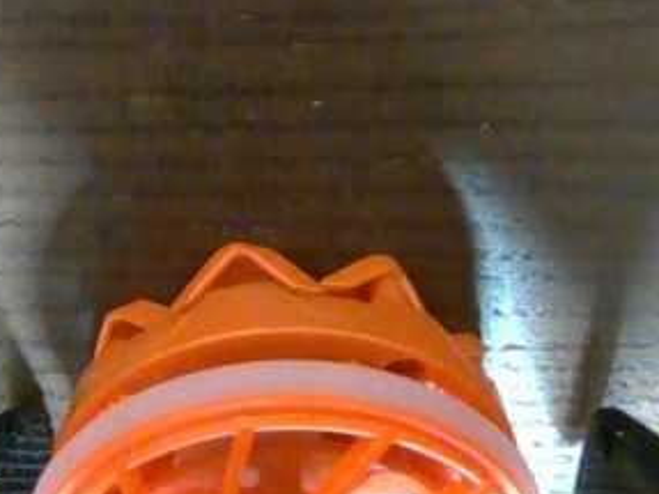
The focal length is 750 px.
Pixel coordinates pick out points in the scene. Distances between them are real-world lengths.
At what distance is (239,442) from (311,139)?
2.9cm

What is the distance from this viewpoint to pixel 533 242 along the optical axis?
0.270 ft

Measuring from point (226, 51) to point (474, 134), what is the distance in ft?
0.085

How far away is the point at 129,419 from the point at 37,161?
0.027 m

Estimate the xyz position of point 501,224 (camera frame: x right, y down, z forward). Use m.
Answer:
(0.018, -0.003, 0.081)

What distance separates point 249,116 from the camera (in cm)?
7.1

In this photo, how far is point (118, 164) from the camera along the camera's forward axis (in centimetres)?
7.3

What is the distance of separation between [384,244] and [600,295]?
2.6cm

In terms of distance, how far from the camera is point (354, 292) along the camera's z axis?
79 mm

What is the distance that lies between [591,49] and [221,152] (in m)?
0.037

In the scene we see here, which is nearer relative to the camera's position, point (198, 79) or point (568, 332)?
point (198, 79)

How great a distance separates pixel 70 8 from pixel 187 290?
31 mm

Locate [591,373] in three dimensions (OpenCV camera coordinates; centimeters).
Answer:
(3.2, 1.5, 9.4)

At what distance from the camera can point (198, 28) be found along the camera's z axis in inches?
2.60

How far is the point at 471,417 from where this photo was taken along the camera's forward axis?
2.62 inches

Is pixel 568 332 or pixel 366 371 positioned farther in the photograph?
pixel 568 332

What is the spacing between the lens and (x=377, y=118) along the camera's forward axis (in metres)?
0.072

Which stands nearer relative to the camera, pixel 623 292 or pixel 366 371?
pixel 366 371

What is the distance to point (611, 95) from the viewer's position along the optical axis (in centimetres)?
7.3

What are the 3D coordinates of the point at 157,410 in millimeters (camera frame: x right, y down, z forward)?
(-15, 14, 64)

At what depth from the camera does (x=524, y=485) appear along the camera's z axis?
6.9 cm
